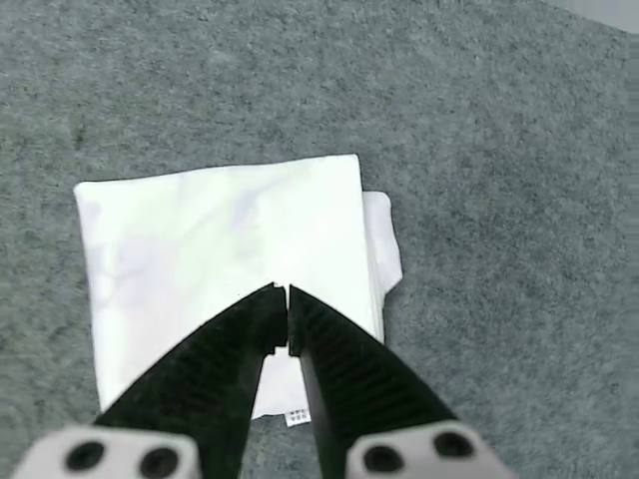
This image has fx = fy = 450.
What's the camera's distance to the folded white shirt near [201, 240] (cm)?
About 24.5 cm from the camera.
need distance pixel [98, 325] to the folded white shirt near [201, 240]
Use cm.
About 6.7 cm apart.
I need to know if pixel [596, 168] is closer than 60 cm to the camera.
Yes
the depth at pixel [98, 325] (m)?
Its depth is about 0.233 m.
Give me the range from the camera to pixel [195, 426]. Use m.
Close to 0.081 m.
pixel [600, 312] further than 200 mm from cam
Yes
